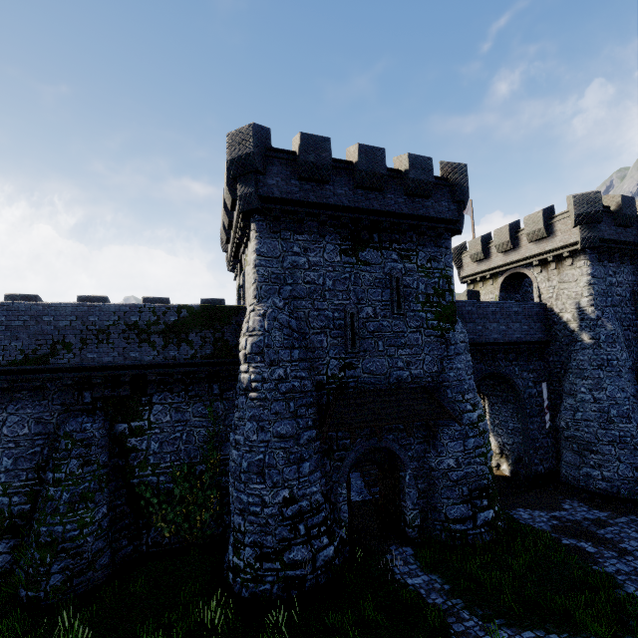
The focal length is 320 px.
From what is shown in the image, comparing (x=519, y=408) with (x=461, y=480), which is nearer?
(x=461, y=480)

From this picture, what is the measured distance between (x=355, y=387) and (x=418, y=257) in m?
6.85

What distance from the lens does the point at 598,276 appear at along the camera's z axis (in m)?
19.2

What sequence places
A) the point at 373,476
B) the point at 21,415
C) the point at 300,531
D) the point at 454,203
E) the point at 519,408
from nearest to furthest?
the point at 300,531 < the point at 21,415 < the point at 454,203 < the point at 373,476 < the point at 519,408

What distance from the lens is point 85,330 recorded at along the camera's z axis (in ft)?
42.2

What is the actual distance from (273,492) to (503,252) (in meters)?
23.2

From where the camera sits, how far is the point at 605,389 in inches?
714

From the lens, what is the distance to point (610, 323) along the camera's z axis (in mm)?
18656

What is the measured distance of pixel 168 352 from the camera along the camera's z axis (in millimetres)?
13750

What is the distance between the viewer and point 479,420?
48.6ft

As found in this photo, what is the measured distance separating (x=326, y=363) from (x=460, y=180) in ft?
36.0

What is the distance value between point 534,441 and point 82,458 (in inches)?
965

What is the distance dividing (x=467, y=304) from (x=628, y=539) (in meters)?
12.4

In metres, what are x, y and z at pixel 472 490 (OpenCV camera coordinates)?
(6.68, 7.51, 13.93)

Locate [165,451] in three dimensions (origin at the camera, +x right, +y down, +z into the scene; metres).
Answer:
(-6.60, 5.70, 13.77)

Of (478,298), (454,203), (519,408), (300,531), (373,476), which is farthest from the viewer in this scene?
(478,298)

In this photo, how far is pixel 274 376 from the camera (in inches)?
464

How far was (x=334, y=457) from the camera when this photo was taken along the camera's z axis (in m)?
12.9

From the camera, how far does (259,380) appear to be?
38.6 feet

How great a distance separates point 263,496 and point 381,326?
8111 mm

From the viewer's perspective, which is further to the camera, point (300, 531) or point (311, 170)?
point (311, 170)

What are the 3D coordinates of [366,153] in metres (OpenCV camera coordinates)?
(2.03, -7.13, 13.70)

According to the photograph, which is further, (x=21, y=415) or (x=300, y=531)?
(x=21, y=415)
